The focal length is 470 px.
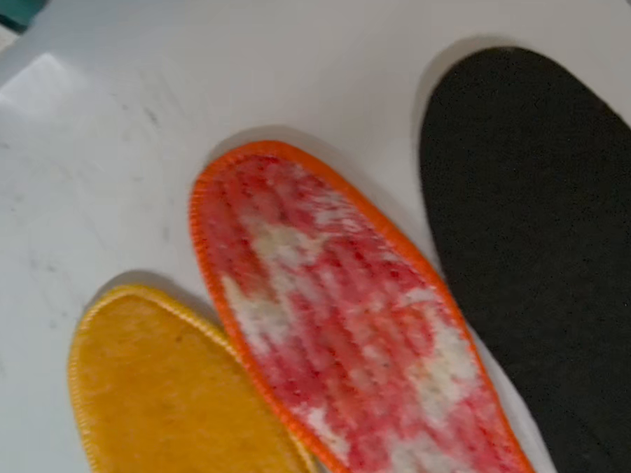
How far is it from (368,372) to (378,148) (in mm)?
79

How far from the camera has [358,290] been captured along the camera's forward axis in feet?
0.57

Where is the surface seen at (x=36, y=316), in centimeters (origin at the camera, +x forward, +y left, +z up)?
(19.9, 11.6, -3.2)

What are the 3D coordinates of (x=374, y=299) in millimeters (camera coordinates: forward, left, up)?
(172, -22, -22)

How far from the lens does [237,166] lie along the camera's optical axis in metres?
0.18

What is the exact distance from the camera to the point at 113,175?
197mm

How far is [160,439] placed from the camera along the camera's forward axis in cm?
18.2

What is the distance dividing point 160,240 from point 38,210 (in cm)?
5.5

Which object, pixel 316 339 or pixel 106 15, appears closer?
pixel 316 339

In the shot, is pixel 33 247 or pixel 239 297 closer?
pixel 239 297

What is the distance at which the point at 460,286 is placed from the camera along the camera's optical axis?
0.554 feet

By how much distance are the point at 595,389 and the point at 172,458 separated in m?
0.16

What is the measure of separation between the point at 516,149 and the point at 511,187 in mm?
13

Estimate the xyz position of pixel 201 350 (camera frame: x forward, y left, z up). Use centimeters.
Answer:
(18.4, 4.4, -4.2)

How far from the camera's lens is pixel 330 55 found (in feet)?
0.61

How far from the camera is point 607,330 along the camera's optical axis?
157mm

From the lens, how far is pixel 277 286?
177 mm

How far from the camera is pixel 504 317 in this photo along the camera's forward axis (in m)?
0.17

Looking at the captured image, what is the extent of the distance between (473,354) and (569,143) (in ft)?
0.26

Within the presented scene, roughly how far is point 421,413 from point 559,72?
126 mm

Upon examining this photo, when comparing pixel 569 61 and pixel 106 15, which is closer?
pixel 569 61
